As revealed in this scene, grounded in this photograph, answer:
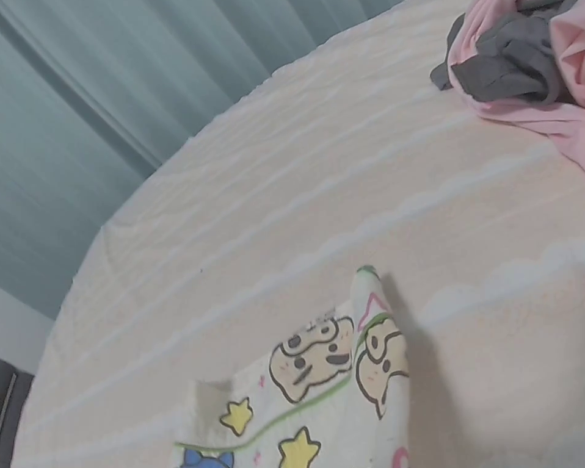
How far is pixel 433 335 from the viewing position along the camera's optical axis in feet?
0.399

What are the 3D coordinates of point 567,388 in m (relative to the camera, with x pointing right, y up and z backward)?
(0.093, -0.050, -0.072)

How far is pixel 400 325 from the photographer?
0.136 meters

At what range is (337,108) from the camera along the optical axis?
0.386 m

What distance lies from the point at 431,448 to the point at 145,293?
393mm

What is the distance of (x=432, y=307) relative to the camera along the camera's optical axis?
0.430ft

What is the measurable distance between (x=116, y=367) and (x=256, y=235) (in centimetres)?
23.4

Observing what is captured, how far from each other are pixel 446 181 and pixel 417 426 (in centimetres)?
14.4

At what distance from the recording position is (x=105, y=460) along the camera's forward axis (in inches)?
9.45

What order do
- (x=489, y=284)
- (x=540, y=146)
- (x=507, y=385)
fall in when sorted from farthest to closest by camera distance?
(x=540, y=146) → (x=489, y=284) → (x=507, y=385)

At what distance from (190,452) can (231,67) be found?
1280 millimetres

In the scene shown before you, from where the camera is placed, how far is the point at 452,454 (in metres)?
0.084

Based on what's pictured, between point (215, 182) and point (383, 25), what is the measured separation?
1.540 ft

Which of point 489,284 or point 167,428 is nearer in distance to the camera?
point 489,284

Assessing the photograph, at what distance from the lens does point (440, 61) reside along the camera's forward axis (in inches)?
12.55

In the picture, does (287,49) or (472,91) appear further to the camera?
(287,49)

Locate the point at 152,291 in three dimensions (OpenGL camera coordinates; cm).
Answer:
(-17.5, -6.4, -38.6)

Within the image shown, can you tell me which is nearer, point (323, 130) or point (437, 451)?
point (437, 451)

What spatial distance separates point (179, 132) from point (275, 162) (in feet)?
3.617

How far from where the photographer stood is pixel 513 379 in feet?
0.287

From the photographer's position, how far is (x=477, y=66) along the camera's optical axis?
16.3 cm

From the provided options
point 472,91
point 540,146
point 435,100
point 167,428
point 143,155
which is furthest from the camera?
point 143,155

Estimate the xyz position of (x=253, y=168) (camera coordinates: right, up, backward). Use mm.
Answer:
(-51, 85, -421)
